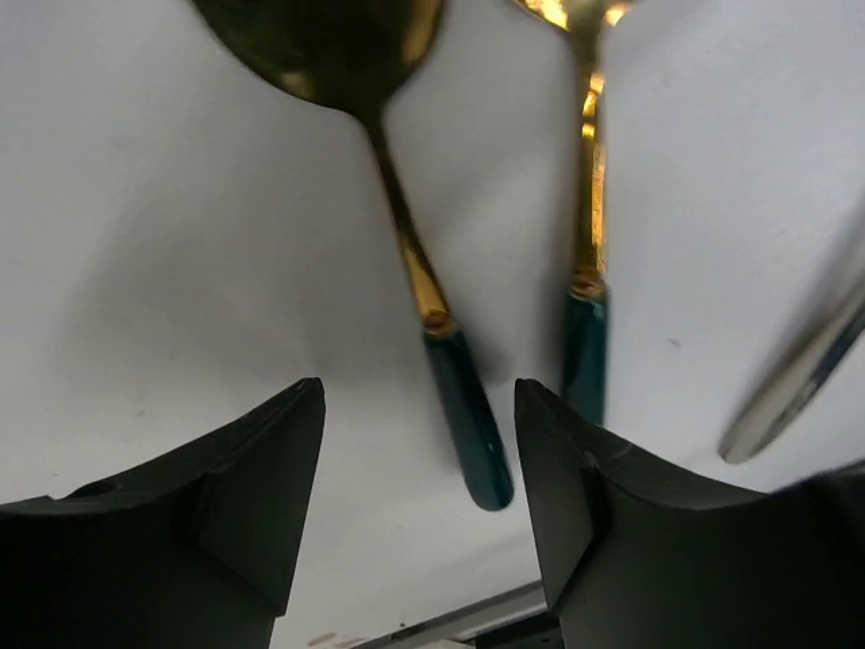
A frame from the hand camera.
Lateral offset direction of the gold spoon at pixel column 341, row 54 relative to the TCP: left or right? Left, no doubt.
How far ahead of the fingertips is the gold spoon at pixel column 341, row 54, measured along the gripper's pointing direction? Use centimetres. 1.3 centimetres or so.
